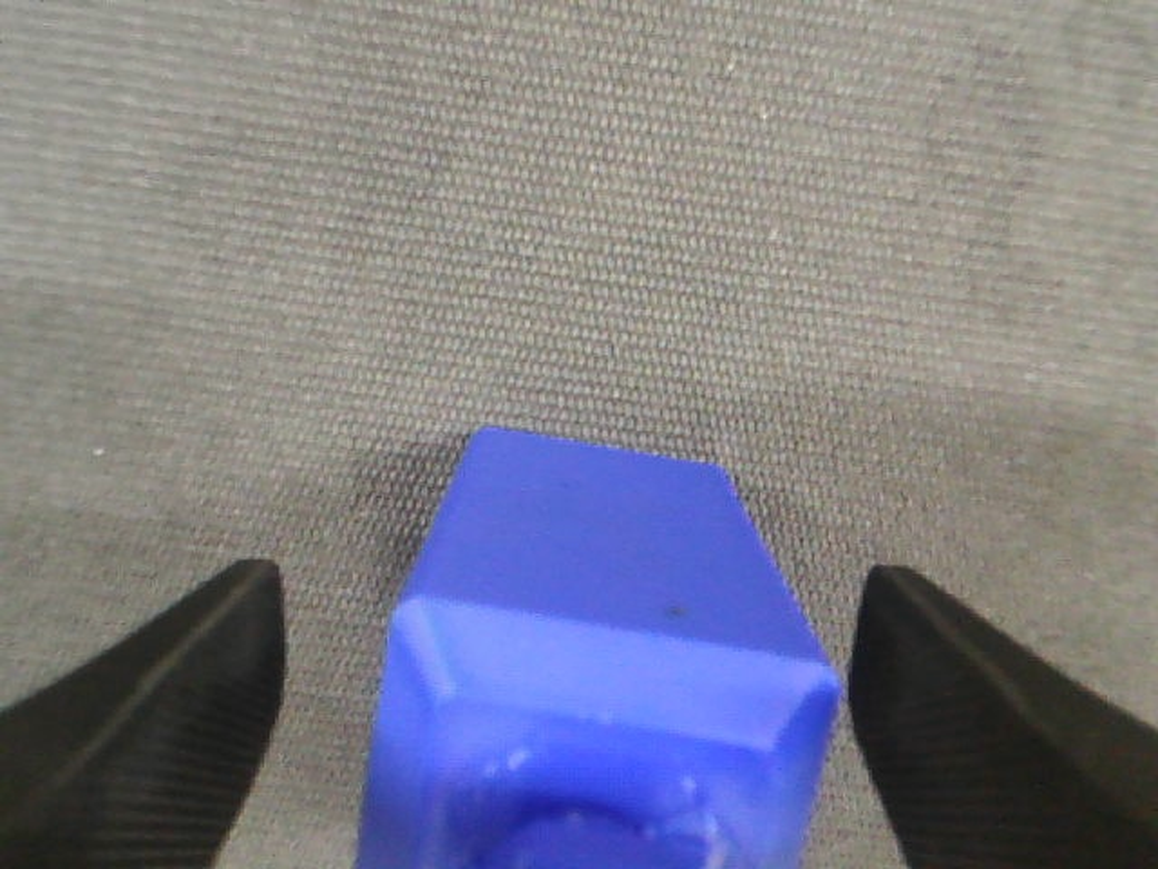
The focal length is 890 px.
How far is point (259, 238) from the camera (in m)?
0.155
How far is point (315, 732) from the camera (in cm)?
17.4
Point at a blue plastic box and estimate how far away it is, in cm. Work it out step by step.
Location: (612, 688)
Opposite edges: (390, 642), (833, 714)
Span in the image = √((833 - 390)² + (714 - 642)²) = 449 px
Actual span ≈ 4.6 cm
Distance = focal length · actual span / span in the image = 890 · 4.6 / 449 = 9.1 cm
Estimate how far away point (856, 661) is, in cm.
12.1
